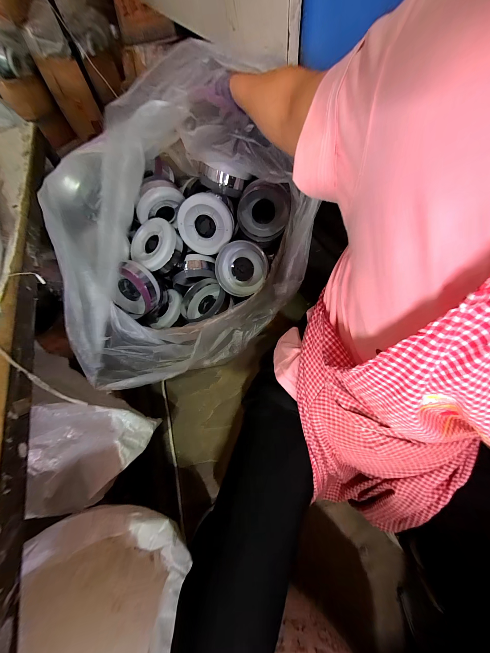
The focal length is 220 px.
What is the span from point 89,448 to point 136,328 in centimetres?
29.3

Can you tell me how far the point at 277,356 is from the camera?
17.38 inches

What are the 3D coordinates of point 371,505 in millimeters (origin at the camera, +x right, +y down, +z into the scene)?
(236, 336, 405)

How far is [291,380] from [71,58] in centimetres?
275.5

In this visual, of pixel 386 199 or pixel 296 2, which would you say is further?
pixel 296 2

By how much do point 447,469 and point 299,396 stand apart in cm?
24.8

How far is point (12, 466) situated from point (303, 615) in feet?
1.956

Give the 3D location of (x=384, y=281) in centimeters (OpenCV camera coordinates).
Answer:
(11.8, -3.7, 18.2)

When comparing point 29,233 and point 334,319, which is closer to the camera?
point 334,319

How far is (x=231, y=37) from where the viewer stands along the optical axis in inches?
28.03

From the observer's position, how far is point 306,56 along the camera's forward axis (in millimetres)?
567

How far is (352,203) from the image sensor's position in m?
0.197

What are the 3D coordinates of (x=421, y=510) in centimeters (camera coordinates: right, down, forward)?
(28.7, 30.0, 35.1)

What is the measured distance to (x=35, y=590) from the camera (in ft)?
1.387

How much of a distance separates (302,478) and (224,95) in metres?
0.786

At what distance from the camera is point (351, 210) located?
202 millimetres

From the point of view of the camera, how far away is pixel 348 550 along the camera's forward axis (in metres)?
0.648

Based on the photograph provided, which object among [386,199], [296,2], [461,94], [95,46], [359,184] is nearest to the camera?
[461,94]

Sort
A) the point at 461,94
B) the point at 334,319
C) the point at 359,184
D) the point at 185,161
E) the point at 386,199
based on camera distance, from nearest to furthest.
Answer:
the point at 461,94 < the point at 386,199 < the point at 359,184 < the point at 334,319 < the point at 185,161

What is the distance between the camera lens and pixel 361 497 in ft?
1.414

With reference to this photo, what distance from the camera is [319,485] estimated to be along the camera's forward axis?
37.8cm

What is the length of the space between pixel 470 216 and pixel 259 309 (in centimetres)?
52.7

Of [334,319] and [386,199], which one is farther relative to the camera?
[334,319]
